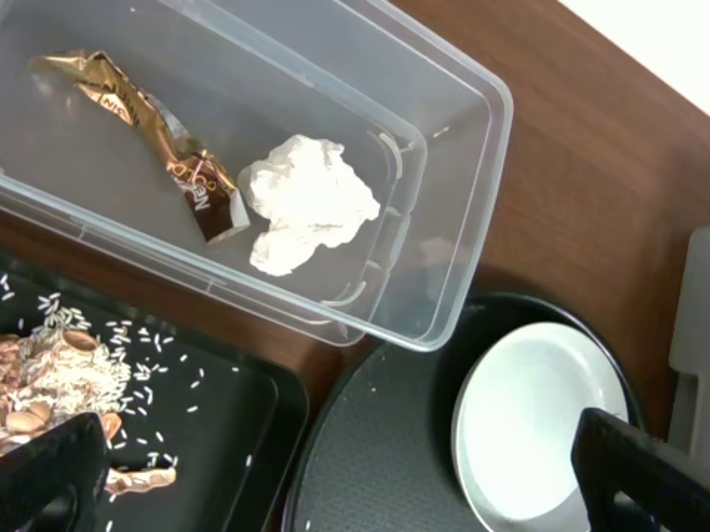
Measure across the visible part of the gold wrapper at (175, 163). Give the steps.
Physical size: about 14.1 cm
Endpoints: (65, 53), (242, 230)
Size in the image = sqrt((242 - 65)^2 + (230 - 53)^2) = 250 px
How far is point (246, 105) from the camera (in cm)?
35.3
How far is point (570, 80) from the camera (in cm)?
49.3
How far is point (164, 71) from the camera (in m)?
0.334
